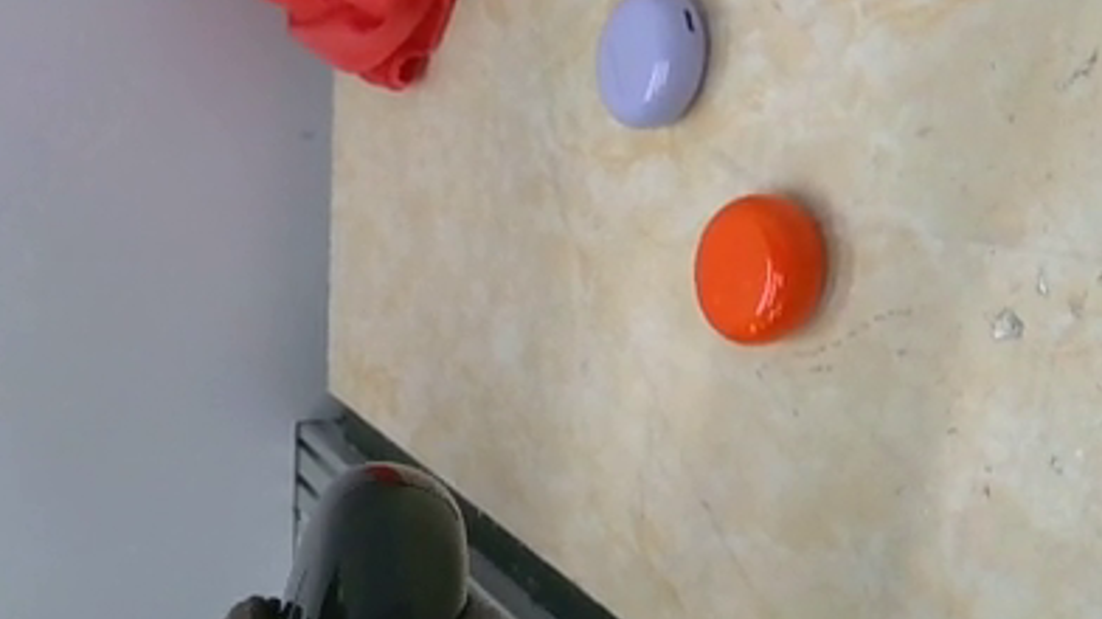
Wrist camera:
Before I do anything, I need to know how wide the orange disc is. about 4.4 centimeters
